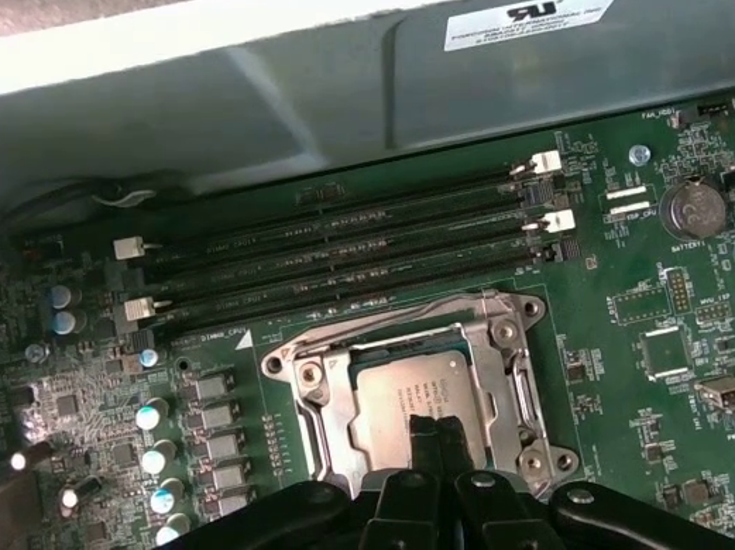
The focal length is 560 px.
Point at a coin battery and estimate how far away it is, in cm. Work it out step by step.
Pixel: (694, 209)
Edges: (665, 225), (723, 196)
Apparent size = √((723 - 665)² + (225 - 196)²) = 65 px
Real size ≈ 2.3 cm
Distance = focal length · real size / apparent size = 560 · 2.3 / 65 = 19.8 cm
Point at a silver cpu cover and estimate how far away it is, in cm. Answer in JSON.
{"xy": [323, 396], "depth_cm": 19.5}
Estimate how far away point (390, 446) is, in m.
0.19
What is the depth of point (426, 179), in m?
0.20
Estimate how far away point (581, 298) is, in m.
0.20
